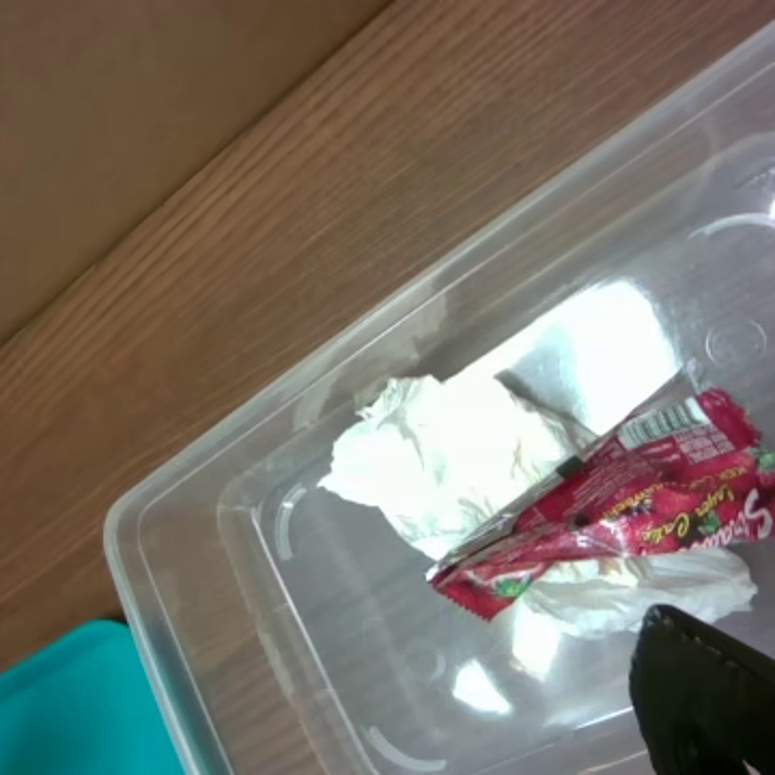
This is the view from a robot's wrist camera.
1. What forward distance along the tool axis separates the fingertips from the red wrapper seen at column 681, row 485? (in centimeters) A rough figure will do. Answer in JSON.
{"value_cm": 14}
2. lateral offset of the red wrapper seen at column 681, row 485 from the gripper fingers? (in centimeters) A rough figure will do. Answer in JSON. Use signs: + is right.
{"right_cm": 14}
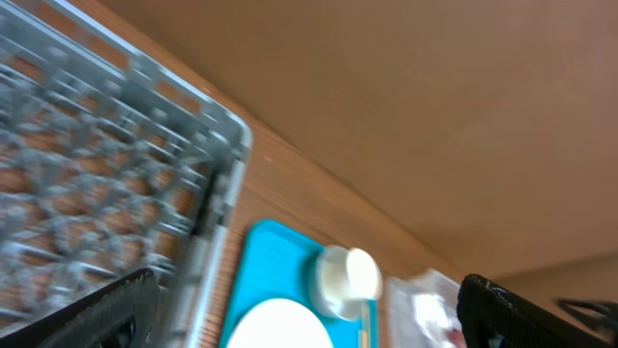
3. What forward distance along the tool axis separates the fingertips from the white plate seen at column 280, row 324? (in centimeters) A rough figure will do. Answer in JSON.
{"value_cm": 23}
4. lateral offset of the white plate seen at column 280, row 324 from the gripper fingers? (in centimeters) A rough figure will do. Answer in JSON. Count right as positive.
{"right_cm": -4}
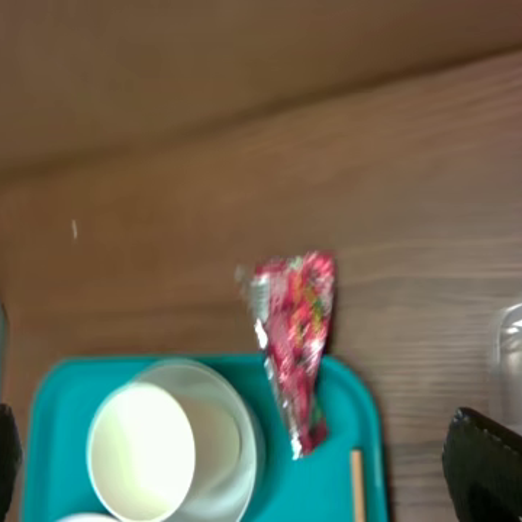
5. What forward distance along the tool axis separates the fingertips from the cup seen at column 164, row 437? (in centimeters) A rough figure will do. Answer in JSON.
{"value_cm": 13}
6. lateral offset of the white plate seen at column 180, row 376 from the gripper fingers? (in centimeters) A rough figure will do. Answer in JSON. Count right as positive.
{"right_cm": -3}
